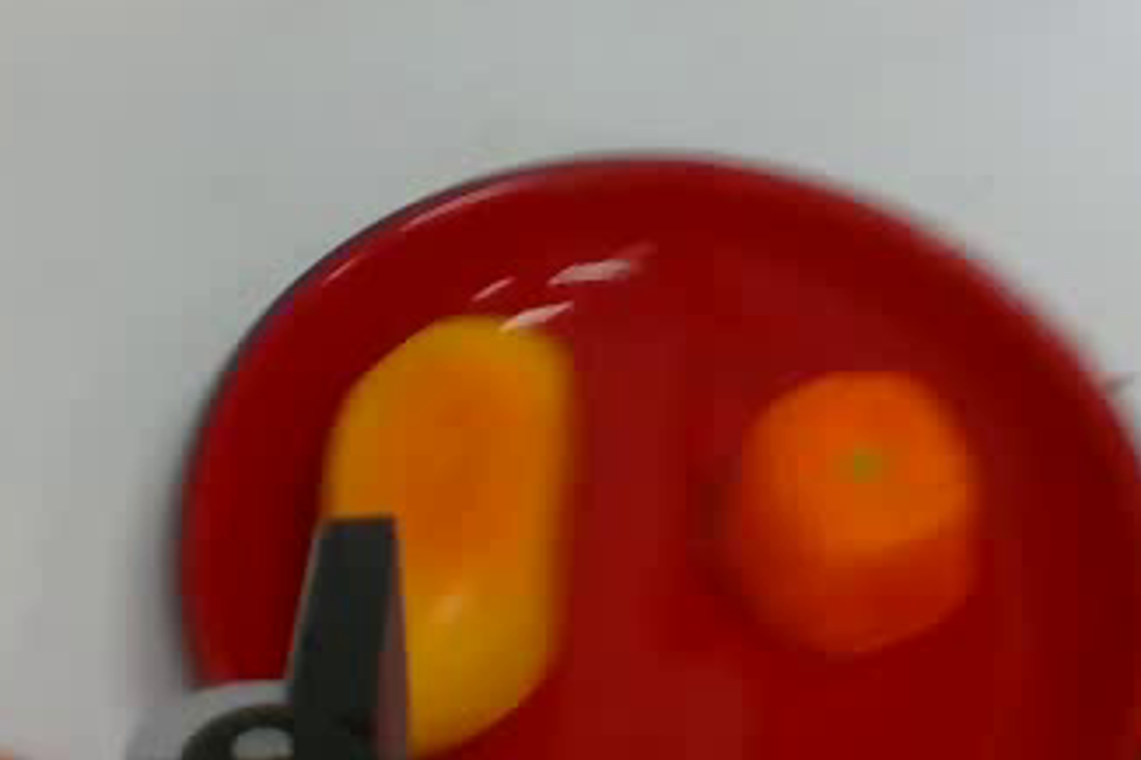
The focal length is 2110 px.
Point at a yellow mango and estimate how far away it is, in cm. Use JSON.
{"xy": [453, 530], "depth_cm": 49.5}
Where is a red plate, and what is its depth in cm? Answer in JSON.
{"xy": [1044, 702], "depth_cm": 51.8}
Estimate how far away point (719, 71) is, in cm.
66.6
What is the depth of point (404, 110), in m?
0.654
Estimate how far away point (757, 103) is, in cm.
65.8
